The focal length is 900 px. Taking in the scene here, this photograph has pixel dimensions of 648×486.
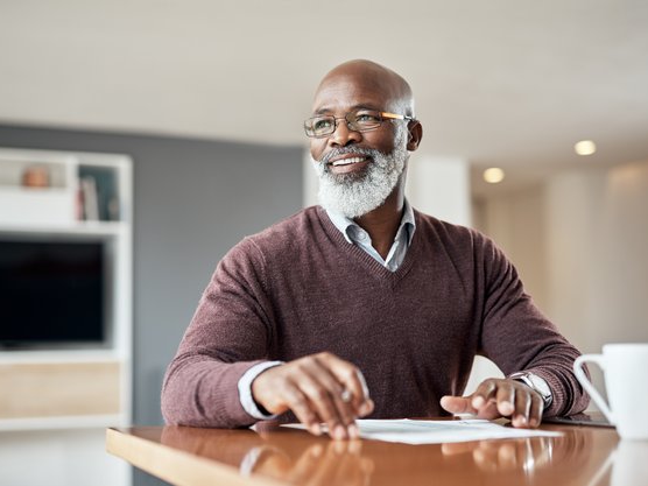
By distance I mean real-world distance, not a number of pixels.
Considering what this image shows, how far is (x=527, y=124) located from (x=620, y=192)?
2.09 m

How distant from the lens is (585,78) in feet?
16.0

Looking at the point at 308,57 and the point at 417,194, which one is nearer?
the point at 308,57

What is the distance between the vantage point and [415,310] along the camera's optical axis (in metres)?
1.58

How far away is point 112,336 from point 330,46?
2.36 metres

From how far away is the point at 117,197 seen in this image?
18.1 feet

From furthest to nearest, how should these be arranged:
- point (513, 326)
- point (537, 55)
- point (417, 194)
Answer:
point (417, 194) > point (537, 55) > point (513, 326)

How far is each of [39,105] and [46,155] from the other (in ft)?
0.97

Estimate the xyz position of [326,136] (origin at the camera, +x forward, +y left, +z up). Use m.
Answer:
(1.67, -0.01, 0.20)

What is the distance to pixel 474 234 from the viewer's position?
1.76 meters

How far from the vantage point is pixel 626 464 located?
801 millimetres

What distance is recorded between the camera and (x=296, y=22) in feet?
12.8

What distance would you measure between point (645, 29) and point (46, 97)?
3150 mm

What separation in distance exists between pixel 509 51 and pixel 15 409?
126 inches

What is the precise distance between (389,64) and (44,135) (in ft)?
7.84

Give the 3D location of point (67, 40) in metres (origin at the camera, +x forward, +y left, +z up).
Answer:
(4.07, 1.17, 0.92)

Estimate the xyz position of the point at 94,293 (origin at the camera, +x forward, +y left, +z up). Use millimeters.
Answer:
(5437, 1386, -303)

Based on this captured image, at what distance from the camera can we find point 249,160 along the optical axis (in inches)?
246

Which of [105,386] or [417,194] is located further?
[417,194]

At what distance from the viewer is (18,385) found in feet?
16.1

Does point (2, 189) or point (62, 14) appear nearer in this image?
point (62, 14)

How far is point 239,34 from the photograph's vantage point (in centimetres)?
404

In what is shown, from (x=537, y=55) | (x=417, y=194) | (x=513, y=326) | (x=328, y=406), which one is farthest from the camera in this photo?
(x=417, y=194)
